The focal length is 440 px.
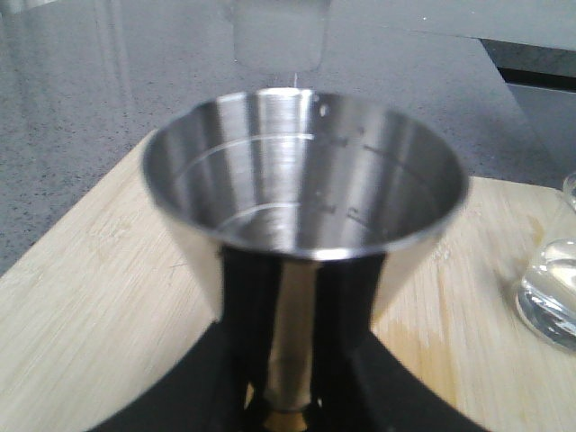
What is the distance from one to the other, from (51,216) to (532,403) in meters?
0.25

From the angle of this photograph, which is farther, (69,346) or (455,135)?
(455,135)

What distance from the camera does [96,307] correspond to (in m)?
0.18

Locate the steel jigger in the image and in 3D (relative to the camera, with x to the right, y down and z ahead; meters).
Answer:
(301,211), at (0.003, 0.003, 0.094)

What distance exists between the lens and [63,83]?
41.4 cm

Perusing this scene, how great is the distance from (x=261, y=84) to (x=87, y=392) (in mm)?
353

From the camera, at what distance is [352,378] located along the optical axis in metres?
0.07

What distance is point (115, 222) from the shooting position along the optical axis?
22.7cm

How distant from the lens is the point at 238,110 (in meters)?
0.08

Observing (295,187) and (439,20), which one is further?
(439,20)

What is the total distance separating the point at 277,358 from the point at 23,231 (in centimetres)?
22.5

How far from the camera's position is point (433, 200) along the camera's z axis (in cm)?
7.4

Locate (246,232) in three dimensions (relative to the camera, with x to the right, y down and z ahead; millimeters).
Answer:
(-9, 7, 92)

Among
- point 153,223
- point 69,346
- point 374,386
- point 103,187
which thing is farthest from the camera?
point 103,187

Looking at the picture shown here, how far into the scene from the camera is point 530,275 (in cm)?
21.0

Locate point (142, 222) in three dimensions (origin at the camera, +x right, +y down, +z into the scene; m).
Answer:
(-0.075, 0.013, 0.229)

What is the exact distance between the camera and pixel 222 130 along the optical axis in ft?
0.27

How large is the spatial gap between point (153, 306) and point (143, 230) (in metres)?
0.05
